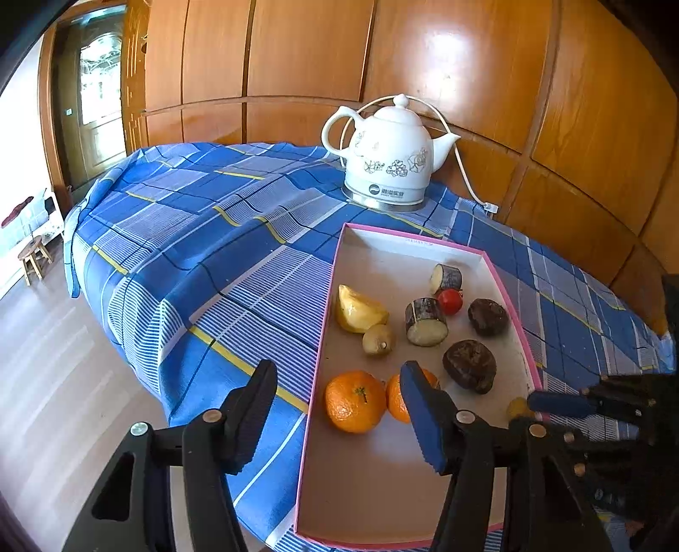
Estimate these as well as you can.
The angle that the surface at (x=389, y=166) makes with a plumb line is 7 degrees.
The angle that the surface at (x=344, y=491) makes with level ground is 0 degrees.
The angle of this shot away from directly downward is 50 degrees.
